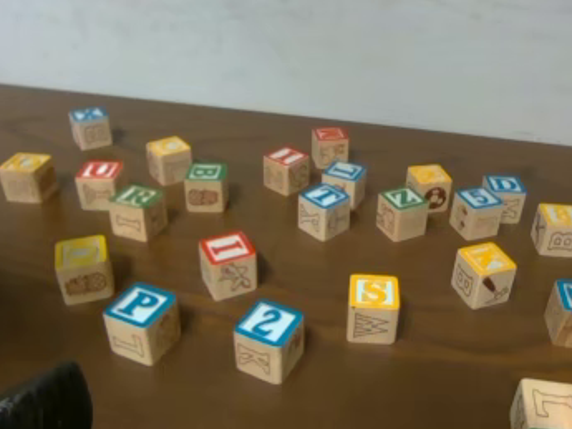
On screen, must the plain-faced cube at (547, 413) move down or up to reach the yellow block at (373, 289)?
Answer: up
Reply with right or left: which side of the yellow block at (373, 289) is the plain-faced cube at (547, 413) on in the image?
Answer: right
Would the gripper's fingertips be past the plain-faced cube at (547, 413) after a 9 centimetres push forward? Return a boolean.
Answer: False
